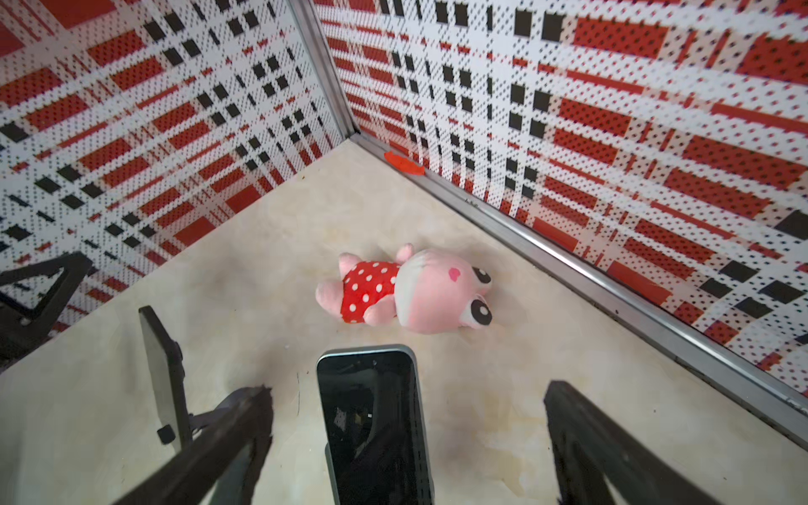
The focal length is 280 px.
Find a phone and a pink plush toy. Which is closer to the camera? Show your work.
Phone: at (377, 458), depth ≈ 20.2 cm
Pink plush toy: at (427, 288), depth ≈ 30.3 cm
Comparison: 20.2 < 30.3
Closer to the camera: phone
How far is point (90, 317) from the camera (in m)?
0.494
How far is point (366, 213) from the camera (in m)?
0.506
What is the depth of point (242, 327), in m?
0.422
